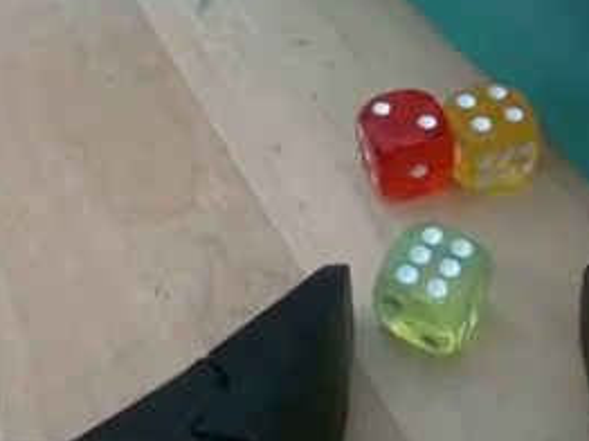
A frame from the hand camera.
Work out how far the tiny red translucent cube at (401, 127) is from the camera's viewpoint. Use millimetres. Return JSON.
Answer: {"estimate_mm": 129}
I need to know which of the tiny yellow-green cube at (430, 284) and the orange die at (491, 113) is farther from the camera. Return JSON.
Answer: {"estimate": "orange die"}
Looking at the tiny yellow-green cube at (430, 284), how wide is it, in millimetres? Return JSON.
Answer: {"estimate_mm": 17}
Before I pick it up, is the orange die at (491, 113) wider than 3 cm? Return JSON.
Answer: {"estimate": false}
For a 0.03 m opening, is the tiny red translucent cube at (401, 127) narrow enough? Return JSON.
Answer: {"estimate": true}
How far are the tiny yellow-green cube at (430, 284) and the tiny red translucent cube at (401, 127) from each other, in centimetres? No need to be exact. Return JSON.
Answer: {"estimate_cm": 3}
